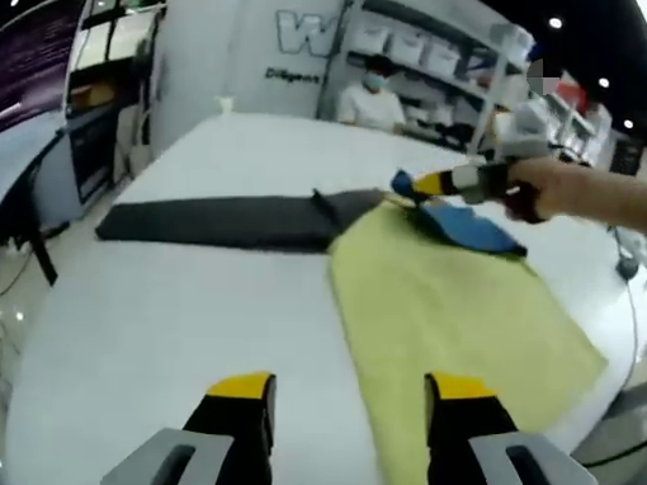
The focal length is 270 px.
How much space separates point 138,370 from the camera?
16.1cm

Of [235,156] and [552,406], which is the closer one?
[552,406]

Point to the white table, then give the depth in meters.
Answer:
[141, 333], 0.191 meters

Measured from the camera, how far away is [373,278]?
266mm

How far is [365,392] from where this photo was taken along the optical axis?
168 millimetres

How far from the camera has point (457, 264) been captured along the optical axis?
0.967 feet

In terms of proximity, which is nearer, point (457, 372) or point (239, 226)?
point (457, 372)

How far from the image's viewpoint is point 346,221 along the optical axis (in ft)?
1.14

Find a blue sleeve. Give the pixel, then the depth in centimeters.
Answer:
(477, 227), 35.5 centimeters

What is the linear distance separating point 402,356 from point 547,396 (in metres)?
0.15

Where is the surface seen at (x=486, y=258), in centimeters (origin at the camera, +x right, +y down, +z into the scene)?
(21.6, 1.9, 31.1)

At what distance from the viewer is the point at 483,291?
0.855 ft

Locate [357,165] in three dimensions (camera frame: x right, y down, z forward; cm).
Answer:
(7.3, -17.2, 58.4)

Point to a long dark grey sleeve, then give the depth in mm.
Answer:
[211,221], 342 mm

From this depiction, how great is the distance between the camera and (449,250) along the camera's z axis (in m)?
0.32

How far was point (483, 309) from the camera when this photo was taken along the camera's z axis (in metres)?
0.24

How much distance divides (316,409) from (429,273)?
190mm

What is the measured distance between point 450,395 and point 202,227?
13.03 inches

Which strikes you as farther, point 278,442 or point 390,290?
point 390,290

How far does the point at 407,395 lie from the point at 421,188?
269mm
